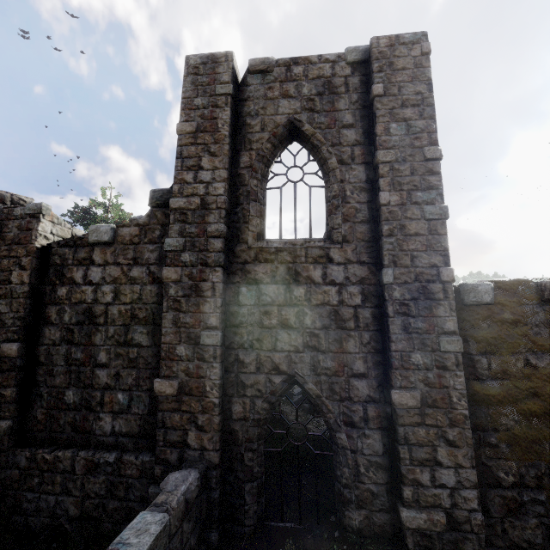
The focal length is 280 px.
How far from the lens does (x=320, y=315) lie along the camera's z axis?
5875 mm

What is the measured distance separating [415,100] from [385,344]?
5.44m

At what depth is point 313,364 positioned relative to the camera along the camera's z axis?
18.7ft

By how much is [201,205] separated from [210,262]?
1.37m

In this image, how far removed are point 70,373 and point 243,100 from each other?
784 cm

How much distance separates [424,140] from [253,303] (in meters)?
5.17

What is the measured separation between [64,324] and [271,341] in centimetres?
499

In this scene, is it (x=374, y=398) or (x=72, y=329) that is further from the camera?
(x=72, y=329)

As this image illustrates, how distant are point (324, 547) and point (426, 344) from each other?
13.8ft

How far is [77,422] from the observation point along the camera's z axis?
6.12 metres

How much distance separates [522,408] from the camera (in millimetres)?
5215

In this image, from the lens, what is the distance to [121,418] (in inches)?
237

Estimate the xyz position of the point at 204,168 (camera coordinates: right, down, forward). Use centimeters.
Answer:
(-164, -249, 644)

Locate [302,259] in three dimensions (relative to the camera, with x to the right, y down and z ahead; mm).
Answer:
(623, -355, 6137)

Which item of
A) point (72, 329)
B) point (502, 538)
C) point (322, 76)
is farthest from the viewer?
point (322, 76)

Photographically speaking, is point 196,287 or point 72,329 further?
point 72,329

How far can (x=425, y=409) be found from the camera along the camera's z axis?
5.10 meters

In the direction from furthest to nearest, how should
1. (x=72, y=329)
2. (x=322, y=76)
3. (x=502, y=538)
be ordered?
(x=322, y=76)
(x=72, y=329)
(x=502, y=538)

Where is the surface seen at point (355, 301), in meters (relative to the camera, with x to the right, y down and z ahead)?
(1.71, 0.56, 5.86)

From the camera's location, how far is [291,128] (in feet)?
22.6

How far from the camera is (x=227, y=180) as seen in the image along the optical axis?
6.37 meters

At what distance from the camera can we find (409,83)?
247 inches
